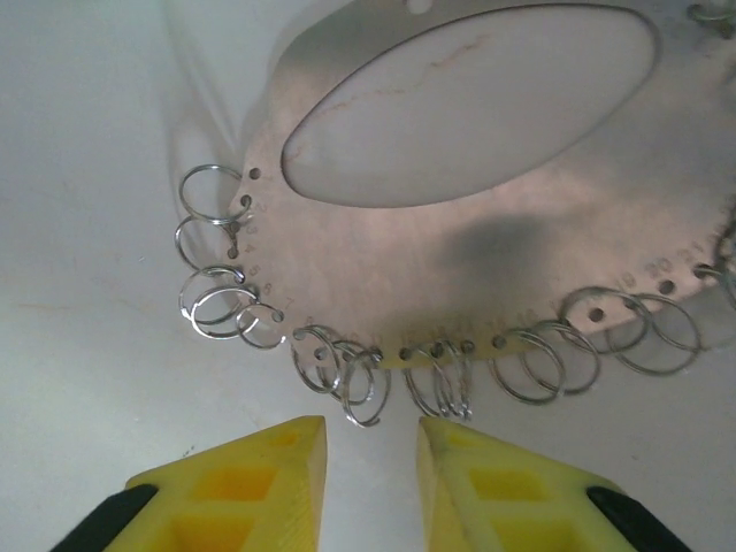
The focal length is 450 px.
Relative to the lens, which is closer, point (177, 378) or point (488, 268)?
point (488, 268)

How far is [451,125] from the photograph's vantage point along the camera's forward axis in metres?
0.138

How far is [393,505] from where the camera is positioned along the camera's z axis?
154 mm

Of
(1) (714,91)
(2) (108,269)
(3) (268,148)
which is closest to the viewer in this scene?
(1) (714,91)

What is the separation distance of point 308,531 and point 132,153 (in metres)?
0.149

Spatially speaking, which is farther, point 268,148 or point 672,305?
point 268,148

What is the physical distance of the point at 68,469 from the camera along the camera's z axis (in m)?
0.189

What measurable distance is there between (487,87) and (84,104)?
0.148m

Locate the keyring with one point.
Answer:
(437, 354)

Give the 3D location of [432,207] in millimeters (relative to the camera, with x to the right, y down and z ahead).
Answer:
(21, -21, 142)

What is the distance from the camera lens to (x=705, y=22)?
0.393ft

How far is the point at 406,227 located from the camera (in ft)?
0.474

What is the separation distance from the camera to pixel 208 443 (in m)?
0.170

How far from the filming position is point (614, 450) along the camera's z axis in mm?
135

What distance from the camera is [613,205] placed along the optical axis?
0.129 meters

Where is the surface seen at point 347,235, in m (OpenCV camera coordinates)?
(-0.006, -0.013, 0.150)

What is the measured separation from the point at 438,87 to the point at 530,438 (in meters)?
0.113

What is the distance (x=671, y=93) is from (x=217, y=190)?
0.143 m
